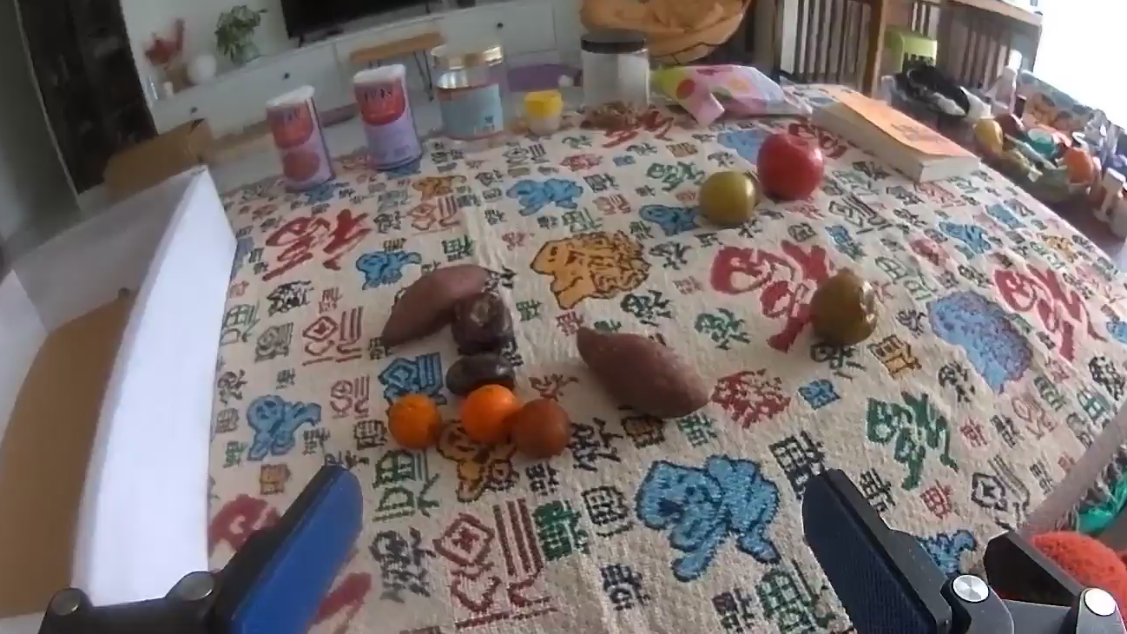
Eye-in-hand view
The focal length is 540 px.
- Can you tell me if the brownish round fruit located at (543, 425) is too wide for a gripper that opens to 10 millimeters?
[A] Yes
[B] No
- A
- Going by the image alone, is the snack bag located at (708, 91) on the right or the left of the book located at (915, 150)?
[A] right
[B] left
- B
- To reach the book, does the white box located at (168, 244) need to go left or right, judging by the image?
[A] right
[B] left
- A
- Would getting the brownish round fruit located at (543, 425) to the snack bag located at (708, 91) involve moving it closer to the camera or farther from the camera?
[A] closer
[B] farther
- B
